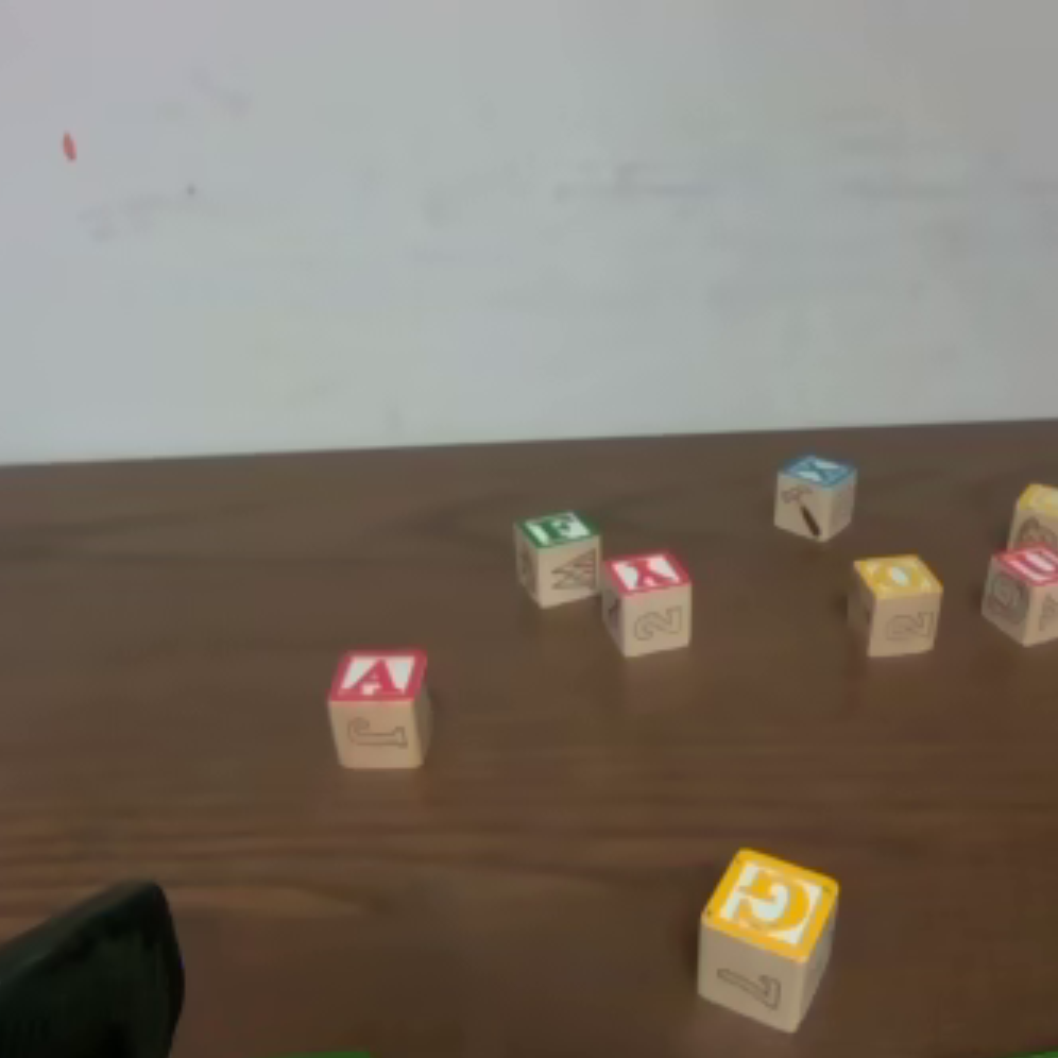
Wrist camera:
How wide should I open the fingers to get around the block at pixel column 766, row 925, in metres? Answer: 0.034 metres.
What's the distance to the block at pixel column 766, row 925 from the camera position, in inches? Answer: 10.7 inches.
